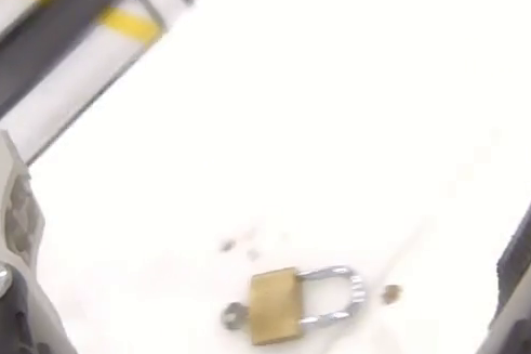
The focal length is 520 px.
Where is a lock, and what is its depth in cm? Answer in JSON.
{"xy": [274, 313], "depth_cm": 33.4}
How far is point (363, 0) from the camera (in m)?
0.507
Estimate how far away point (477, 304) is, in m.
0.295
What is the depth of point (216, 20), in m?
0.595
